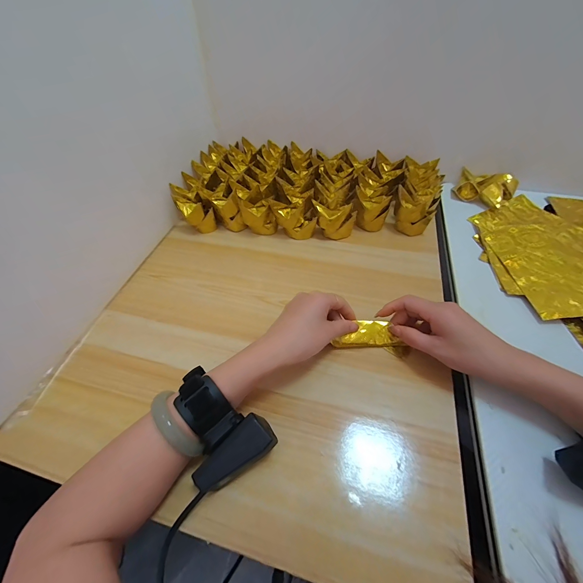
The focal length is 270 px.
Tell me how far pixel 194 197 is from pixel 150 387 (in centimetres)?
31.8

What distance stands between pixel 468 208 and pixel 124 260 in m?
0.602

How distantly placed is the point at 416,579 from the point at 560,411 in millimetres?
185

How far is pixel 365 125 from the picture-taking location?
1.778 ft

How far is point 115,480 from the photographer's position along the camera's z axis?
20.3 cm

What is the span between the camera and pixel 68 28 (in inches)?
15.76

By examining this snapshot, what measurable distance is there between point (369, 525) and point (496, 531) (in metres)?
0.099

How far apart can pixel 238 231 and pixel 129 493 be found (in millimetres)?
383

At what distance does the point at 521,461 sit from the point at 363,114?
0.580 metres

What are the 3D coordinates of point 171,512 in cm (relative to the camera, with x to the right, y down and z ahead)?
(-10.5, 19.4, 24.0)

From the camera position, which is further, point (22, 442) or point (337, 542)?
point (22, 442)

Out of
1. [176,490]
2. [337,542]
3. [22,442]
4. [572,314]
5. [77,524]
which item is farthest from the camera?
[572,314]

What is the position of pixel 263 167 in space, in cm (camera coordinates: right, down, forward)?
(-5.3, -23.7, 52.1)

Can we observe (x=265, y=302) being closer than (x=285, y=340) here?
No

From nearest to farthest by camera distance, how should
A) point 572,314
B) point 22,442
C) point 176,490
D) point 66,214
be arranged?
1. point 176,490
2. point 22,442
3. point 572,314
4. point 66,214

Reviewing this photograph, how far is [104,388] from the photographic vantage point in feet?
1.015

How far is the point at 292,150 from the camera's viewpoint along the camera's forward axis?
0.558 metres

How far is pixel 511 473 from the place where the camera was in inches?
9.46

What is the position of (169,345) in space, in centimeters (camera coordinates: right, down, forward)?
(-15.4, 6.7, 34.3)

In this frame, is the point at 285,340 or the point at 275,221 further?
the point at 275,221

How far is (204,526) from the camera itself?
230 millimetres

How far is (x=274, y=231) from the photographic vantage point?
1.557 feet

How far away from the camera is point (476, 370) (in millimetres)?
263
